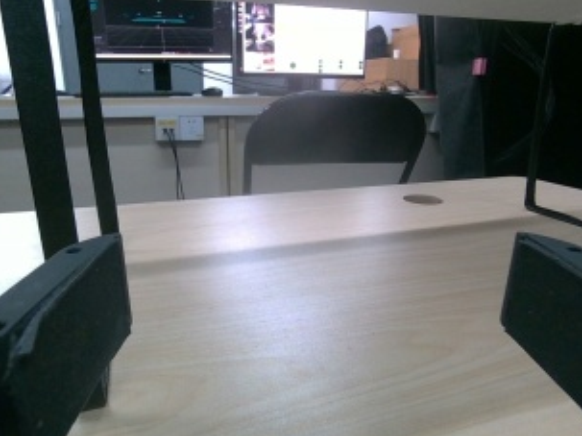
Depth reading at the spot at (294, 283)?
Close to 30.6 cm.

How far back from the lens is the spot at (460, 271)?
Close to 33.1 cm.

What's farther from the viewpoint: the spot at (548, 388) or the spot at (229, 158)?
Probably the spot at (229, 158).

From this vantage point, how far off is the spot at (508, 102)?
It's about 145.9 cm away.

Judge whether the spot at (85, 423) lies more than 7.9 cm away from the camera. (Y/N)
Y

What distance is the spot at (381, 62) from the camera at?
Roughly 209.6 cm from the viewpoint.

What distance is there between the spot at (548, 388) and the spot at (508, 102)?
Best guess: 148.2 cm.

